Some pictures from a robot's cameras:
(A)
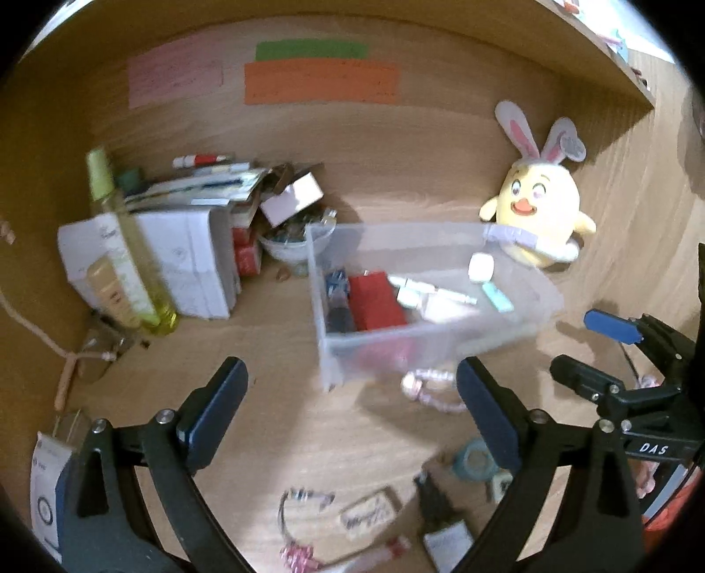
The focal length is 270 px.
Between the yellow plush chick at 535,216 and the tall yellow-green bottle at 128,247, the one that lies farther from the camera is the yellow plush chick.
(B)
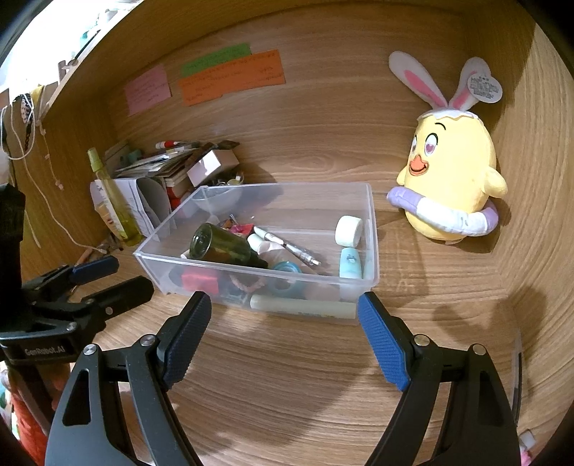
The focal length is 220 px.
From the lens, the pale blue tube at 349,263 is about 9.5 inches away.
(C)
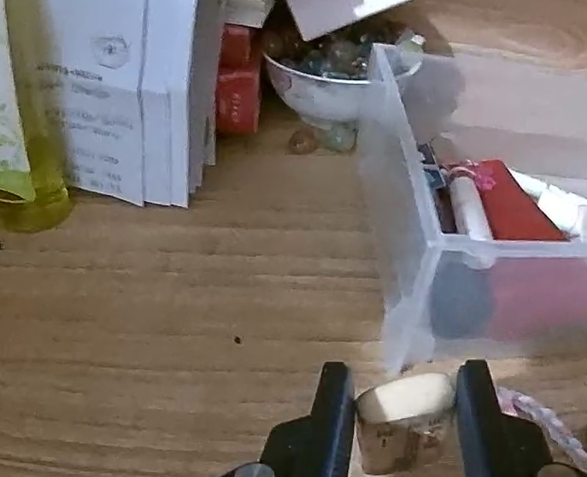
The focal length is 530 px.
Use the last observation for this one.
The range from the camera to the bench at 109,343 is 8.7 inches.
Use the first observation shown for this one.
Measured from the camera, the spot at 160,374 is 8.8 inches away.
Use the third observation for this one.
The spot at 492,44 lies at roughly 15.1 inches from the camera.
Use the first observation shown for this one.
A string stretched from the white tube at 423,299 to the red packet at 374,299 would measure 2.2 inches.
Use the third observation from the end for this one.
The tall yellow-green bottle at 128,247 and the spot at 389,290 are 11.1 inches apart.
